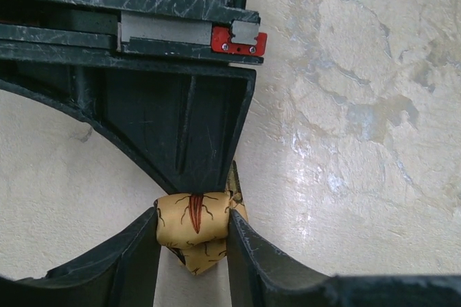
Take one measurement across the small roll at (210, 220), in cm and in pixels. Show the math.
True span ~ 4.4 cm
Edge pixels: (163, 245), (243, 204)
Span in the image = sqrt((243 - 163)**2 + (245 - 204)**2) = 90 px
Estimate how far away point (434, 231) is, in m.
0.173
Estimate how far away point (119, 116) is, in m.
0.116
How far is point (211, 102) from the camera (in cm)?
11.9
